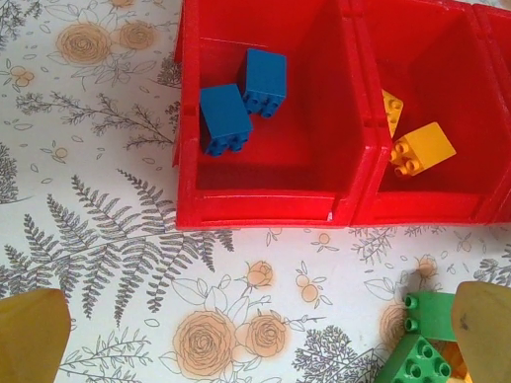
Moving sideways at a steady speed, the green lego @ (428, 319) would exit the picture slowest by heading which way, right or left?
left
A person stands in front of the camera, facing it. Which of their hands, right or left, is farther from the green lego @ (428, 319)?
right
